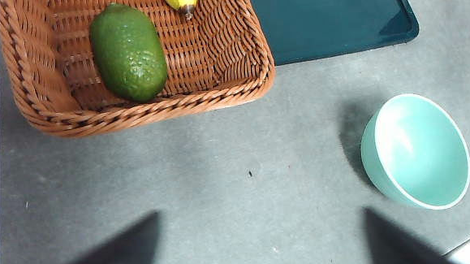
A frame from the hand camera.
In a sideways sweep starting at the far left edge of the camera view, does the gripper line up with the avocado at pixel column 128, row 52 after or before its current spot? before
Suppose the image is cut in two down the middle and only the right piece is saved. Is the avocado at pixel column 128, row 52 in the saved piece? no
